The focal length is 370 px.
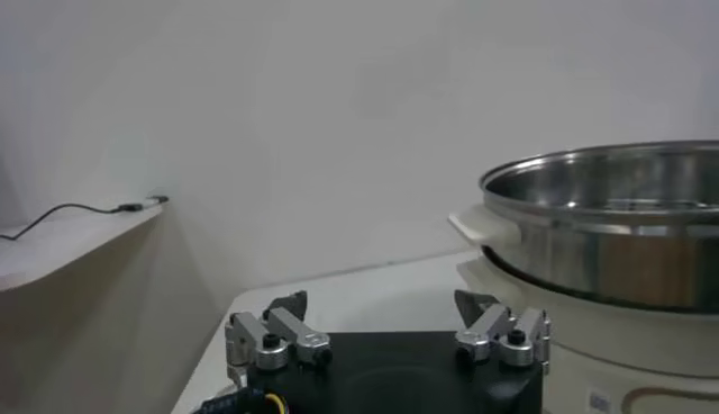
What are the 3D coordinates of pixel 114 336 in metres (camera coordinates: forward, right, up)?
(0.760, -0.519, -0.262)

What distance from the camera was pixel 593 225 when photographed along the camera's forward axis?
266mm

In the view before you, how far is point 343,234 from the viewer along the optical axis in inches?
29.70

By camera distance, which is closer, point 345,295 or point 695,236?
point 695,236

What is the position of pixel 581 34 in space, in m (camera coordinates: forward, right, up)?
(0.691, 0.413, 0.333)

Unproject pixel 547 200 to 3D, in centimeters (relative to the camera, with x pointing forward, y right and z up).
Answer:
(48.2, 24.2, 1.3)

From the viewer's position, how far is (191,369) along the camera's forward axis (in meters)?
0.794

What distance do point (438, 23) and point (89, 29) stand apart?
0.603m

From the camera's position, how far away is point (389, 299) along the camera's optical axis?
63.5 centimetres

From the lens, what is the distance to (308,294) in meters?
0.706

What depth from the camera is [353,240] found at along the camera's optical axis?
75.9cm

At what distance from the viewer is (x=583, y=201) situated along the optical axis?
48.7 centimetres

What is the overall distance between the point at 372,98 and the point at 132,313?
2.135ft

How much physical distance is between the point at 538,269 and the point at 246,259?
0.584 m

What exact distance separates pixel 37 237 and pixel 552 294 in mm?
690

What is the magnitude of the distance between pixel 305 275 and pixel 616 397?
0.576m

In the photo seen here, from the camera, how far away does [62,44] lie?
62.0 centimetres

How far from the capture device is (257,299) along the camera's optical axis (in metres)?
0.712

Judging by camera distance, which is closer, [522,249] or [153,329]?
[522,249]

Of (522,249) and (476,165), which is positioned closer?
(522,249)

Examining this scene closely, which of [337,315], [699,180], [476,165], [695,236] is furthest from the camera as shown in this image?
[476,165]

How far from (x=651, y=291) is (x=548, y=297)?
71 millimetres

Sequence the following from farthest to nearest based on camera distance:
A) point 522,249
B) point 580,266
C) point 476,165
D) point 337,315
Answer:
point 476,165 → point 337,315 → point 522,249 → point 580,266
